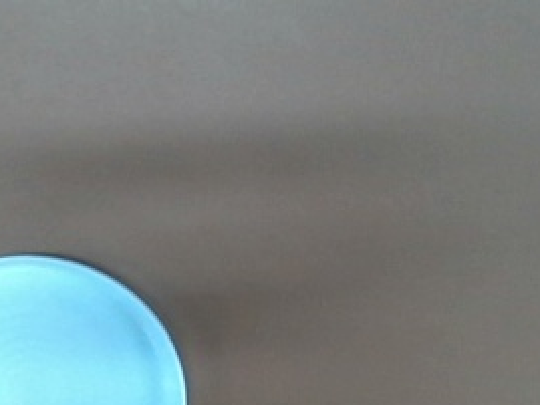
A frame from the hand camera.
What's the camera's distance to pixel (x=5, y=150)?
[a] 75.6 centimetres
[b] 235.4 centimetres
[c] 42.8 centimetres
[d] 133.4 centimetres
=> [c] 42.8 centimetres
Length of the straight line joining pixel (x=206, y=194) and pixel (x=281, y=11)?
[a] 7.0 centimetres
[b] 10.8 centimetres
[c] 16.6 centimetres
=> [b] 10.8 centimetres
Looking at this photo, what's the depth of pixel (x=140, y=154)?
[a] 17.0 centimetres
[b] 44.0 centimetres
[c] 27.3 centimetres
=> [b] 44.0 centimetres
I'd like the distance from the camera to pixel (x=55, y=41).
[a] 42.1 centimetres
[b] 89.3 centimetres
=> [a] 42.1 centimetres
